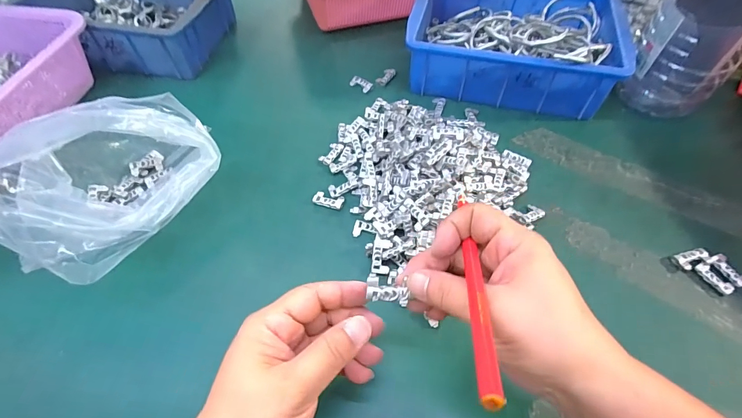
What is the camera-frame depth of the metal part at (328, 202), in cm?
36.7
